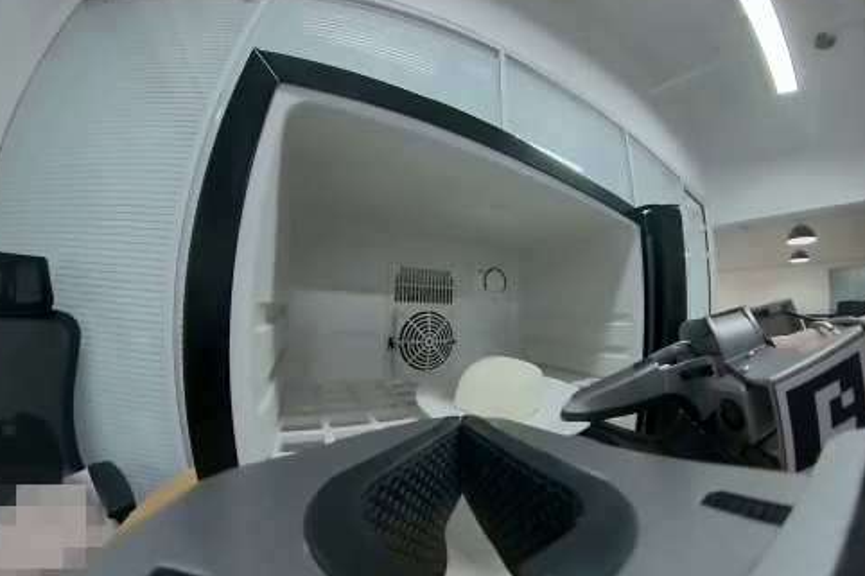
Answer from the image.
How wide does the fan grille at (x=428, y=340) measure (centimeters)? Just the number.

7.6

